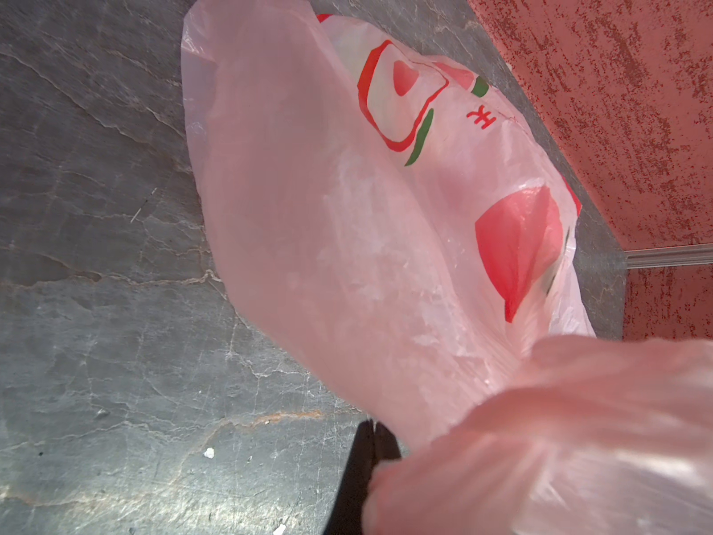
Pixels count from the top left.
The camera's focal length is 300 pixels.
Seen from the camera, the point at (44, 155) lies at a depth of 17cm.
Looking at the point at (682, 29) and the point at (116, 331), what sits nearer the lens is the point at (116, 331).
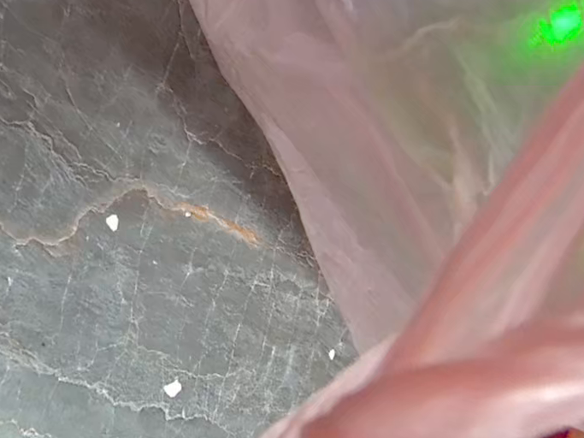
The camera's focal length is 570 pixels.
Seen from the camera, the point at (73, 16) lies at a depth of 21cm.
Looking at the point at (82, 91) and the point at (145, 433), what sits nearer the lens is the point at (82, 91).
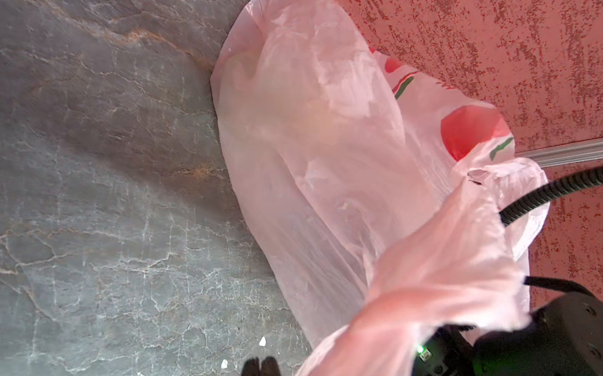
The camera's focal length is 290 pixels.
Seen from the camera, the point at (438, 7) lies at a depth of 52cm.
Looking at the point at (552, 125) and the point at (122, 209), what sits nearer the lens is the point at (122, 209).
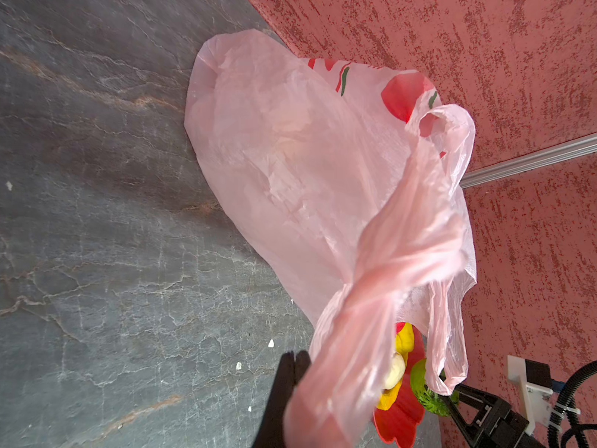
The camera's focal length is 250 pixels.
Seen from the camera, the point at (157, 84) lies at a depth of 26cm.
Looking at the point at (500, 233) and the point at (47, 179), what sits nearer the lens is the point at (47, 179).
